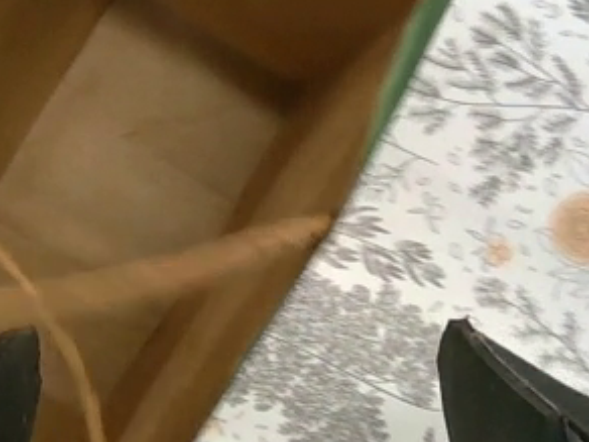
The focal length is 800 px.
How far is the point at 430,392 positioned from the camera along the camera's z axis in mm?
434

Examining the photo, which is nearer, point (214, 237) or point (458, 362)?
point (458, 362)

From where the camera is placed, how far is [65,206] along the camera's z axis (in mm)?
399

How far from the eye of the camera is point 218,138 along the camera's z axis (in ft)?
1.343

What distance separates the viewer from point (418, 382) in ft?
1.420

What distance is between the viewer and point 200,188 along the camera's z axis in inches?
16.11

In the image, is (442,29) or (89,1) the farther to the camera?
(442,29)

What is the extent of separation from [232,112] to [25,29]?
0.426 feet

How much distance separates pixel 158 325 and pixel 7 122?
124 mm

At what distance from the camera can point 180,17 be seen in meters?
0.402

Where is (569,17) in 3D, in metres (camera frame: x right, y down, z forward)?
(0.147, -0.109, 0.436)

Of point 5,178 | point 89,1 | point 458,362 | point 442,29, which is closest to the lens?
point 458,362

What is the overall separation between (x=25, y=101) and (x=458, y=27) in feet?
0.741

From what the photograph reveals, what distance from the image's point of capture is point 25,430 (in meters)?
0.136

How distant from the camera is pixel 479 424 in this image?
128 mm

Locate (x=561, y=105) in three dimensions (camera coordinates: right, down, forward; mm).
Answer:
(143, -62, 438)

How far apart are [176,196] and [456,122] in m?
0.154

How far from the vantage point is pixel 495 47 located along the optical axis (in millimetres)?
430

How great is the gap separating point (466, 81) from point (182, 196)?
0.533 feet

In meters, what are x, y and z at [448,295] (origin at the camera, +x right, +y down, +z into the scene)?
(0.083, 0.041, 0.433)

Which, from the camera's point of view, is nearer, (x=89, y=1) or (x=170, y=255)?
(x=89, y=1)

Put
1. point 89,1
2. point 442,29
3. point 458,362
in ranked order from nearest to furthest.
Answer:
1. point 458,362
2. point 89,1
3. point 442,29

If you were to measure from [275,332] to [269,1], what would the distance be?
18.0cm
